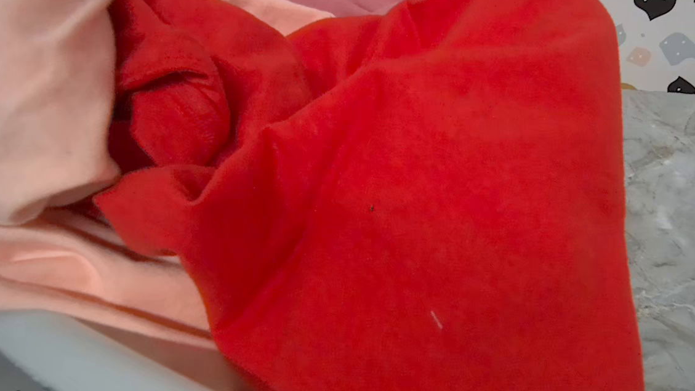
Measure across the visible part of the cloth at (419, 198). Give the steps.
True size: about 15.0 cm
Edges: (99, 206), (623, 194)
Size in the image = sqrt((623 - 99)^2 + (206 - 194)^2) = 524 px
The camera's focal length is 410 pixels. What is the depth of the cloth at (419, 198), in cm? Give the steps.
Depth = focal length * true size / size in the image = 410 * 15.0 / 524 = 11.7 cm
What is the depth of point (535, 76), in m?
0.123
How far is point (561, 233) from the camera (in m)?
0.105
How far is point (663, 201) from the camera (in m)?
0.285
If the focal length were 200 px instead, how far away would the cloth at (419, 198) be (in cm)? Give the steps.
Depth = focal length * true size / size in the image = 200 * 15.0 / 524 = 5.7 cm
